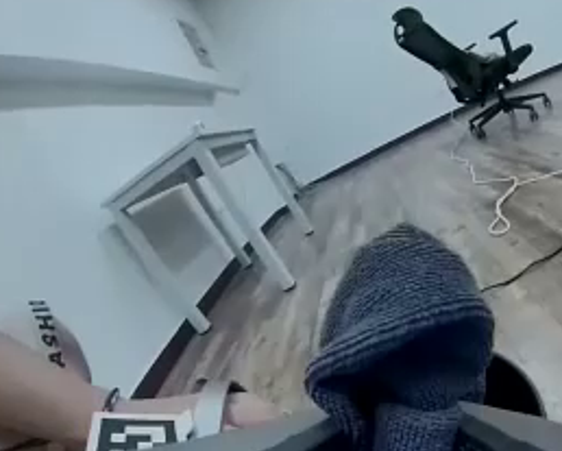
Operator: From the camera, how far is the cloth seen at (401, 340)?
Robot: 72 millimeters
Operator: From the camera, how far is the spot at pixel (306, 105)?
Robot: 3688 millimeters
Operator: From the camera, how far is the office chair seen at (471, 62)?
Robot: 1819 millimeters
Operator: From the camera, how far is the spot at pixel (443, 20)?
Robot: 3000 millimeters
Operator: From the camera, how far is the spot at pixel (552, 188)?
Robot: 870 millimeters
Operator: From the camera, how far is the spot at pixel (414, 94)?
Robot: 3358 millimeters
